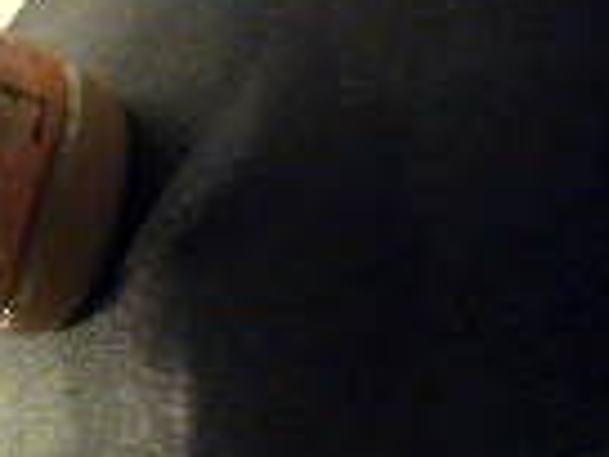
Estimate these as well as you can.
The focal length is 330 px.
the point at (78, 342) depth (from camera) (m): 0.074
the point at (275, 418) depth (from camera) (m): 0.046
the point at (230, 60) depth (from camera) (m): 0.073
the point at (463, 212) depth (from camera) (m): 0.042
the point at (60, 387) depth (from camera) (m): 0.074
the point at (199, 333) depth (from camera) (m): 0.056
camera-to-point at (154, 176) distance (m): 0.074
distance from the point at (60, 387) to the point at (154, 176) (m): 0.064
